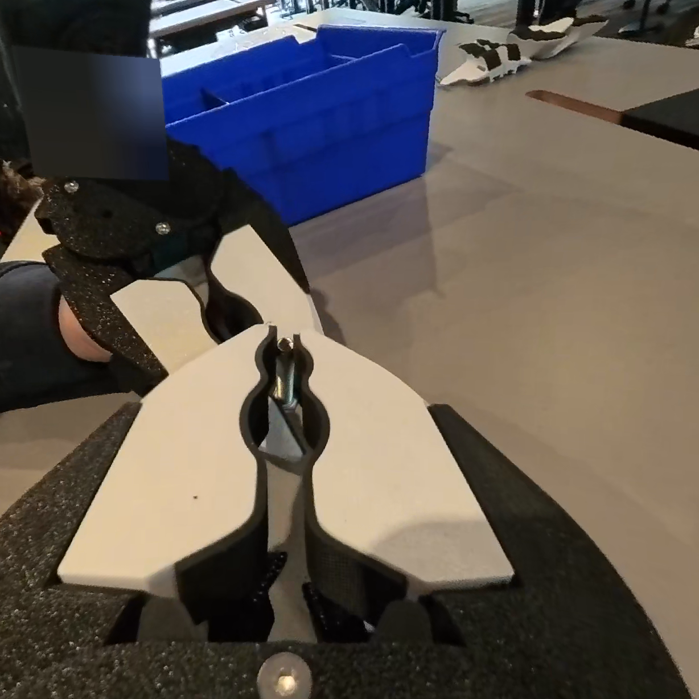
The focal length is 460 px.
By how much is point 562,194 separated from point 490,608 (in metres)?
0.354

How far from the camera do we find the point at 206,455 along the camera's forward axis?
78 millimetres

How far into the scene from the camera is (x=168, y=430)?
3.26 inches

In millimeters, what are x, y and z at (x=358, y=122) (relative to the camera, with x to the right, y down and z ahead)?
(2, -169, 353)

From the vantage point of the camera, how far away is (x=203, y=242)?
0.188 metres

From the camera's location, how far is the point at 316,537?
0.068 m

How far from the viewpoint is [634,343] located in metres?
0.238

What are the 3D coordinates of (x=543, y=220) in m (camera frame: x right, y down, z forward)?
(0.126, -0.087, 0.336)

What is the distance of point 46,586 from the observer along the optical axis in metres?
0.055

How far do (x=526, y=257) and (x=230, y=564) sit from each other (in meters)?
0.283

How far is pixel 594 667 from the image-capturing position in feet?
0.186

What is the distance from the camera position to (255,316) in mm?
176

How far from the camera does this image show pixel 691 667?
140 millimetres

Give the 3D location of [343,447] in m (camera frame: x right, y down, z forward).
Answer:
(-0.002, 0.018, 0.084)

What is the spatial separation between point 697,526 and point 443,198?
11.07 inches
